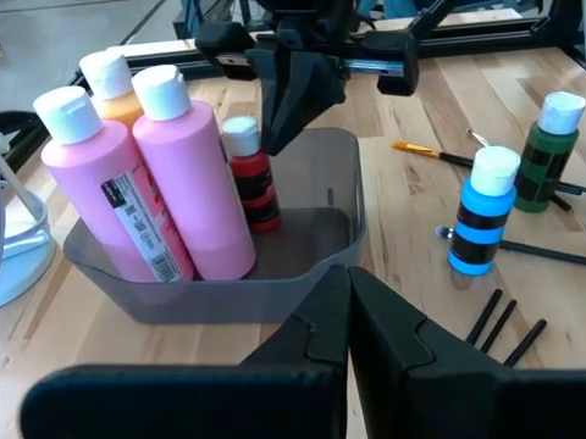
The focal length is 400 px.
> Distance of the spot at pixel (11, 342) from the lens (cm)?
30.8 cm
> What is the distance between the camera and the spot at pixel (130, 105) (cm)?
25.7 cm
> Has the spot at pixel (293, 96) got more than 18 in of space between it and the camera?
no
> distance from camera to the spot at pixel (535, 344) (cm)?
24.9 cm
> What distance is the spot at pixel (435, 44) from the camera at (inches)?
22.5 in
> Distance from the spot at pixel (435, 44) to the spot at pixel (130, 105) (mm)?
481 mm
